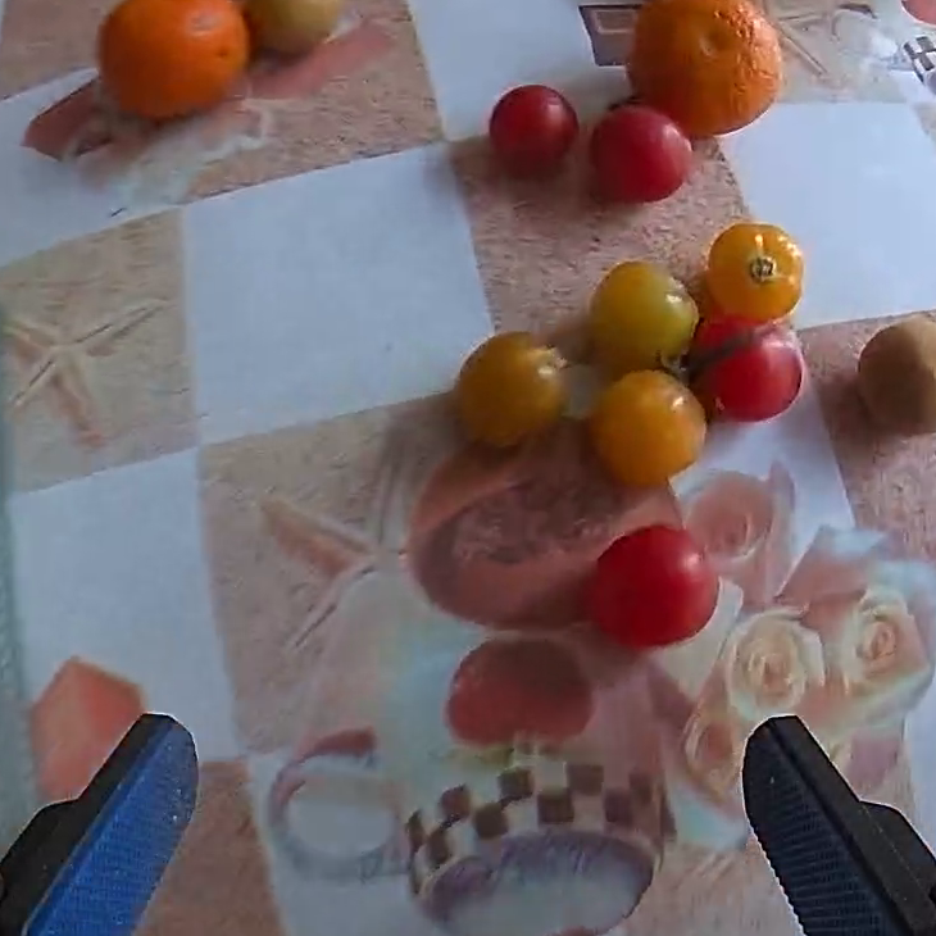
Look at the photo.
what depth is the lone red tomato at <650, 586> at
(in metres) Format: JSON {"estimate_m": 0.135}
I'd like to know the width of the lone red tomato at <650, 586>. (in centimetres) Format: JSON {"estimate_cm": 2.4}
